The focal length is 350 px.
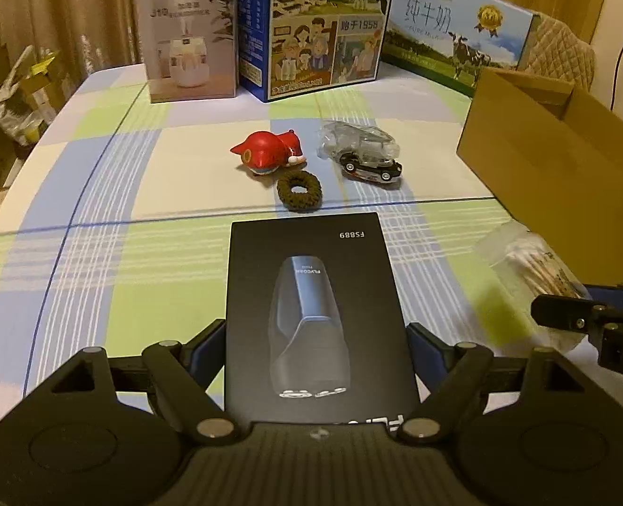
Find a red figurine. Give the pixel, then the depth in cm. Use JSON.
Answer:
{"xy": [270, 156], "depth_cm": 33.2}

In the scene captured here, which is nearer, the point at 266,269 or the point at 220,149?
the point at 266,269

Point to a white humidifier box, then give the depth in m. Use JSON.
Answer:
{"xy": [187, 43], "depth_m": 0.392}

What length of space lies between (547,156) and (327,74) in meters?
0.346

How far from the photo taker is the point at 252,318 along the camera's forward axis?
0.456ft

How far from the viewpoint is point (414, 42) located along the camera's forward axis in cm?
56.2

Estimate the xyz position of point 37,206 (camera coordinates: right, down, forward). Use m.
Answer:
(-0.312, -0.050, 0.309)

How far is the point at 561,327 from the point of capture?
0.159 metres

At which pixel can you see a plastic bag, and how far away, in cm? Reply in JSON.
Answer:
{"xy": [366, 156], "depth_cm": 34.3}

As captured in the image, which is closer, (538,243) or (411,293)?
(538,243)

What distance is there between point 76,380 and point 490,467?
0.096 meters

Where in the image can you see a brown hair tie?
(299, 189)

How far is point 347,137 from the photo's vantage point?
0.347m

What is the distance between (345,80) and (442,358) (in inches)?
20.39

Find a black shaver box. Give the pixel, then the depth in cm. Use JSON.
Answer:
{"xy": [317, 311], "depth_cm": 13.4}

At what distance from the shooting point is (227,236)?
0.305 m

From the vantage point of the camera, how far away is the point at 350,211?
0.338 meters

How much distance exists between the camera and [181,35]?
382 mm

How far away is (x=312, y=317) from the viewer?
0.132 meters

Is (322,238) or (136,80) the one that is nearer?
(322,238)

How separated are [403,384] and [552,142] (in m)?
0.287

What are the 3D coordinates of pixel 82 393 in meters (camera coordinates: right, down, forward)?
(-0.052, 0.032, 0.063)
